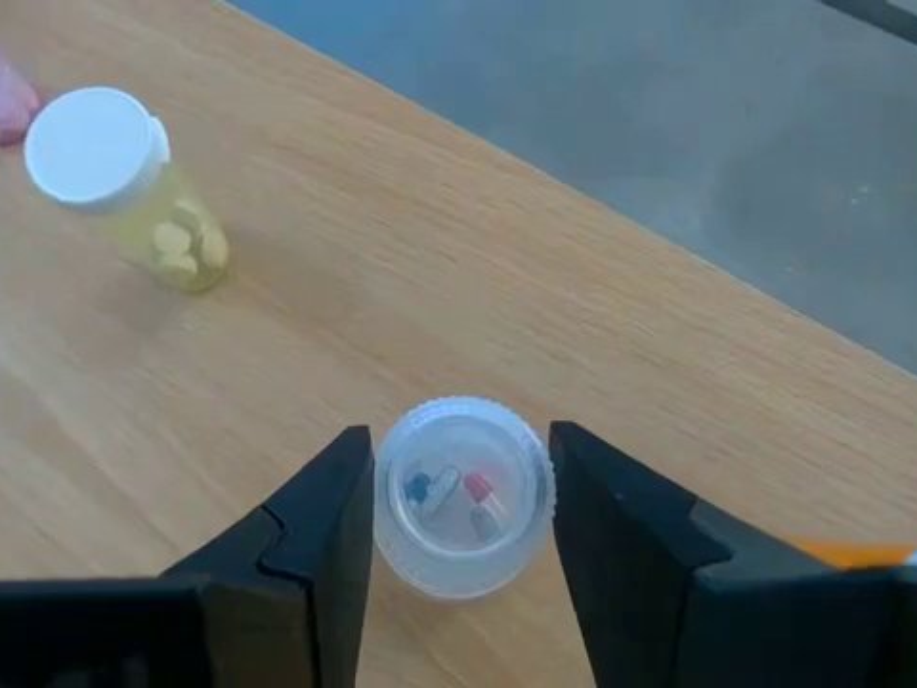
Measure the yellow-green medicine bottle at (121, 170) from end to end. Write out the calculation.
Actual span ≈ 6.1 cm
Edges: (43, 109), (229, 256)
Span in pixels = √((229 − 43)² + (256 − 109)²) = 237 px
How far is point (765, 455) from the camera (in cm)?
16.7
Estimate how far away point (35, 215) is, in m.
0.188
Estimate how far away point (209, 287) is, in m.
0.180
